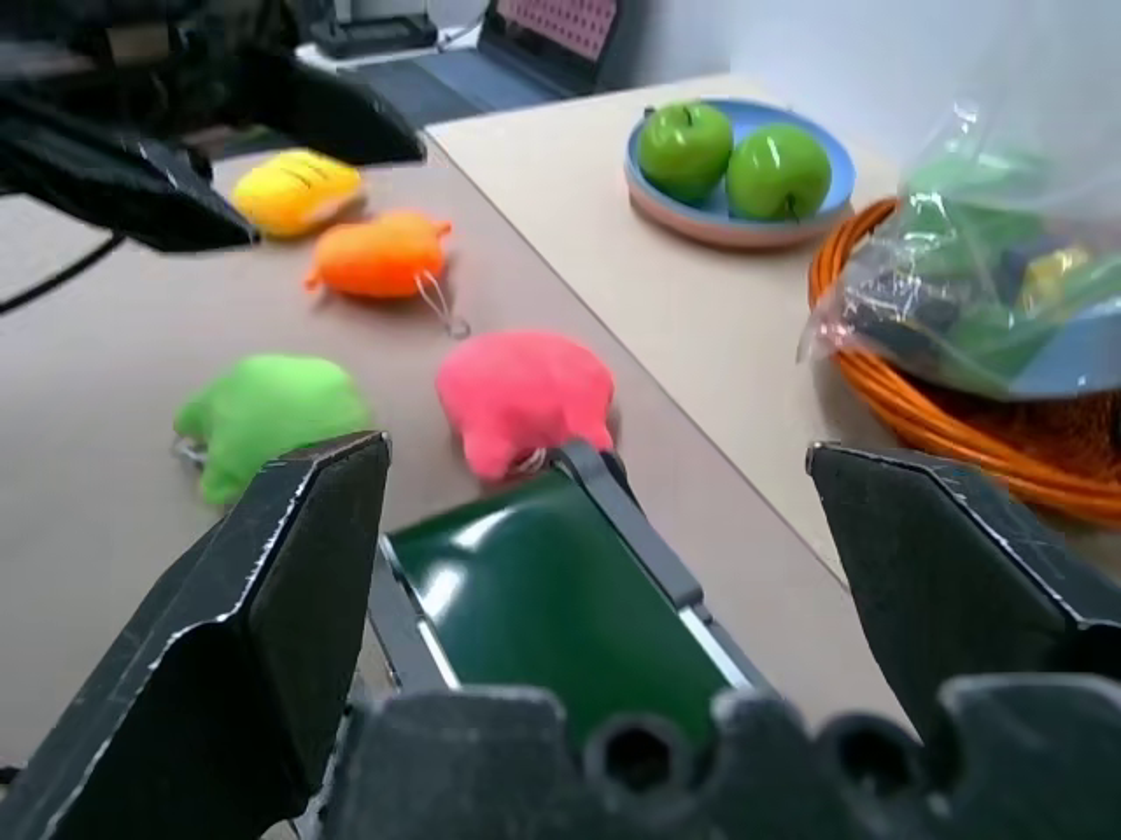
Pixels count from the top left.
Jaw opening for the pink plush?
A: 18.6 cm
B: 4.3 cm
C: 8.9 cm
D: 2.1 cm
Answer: C: 8.9 cm
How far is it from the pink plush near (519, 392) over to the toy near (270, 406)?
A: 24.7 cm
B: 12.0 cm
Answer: B: 12.0 cm
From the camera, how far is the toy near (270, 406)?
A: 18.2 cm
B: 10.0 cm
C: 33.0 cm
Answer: C: 33.0 cm
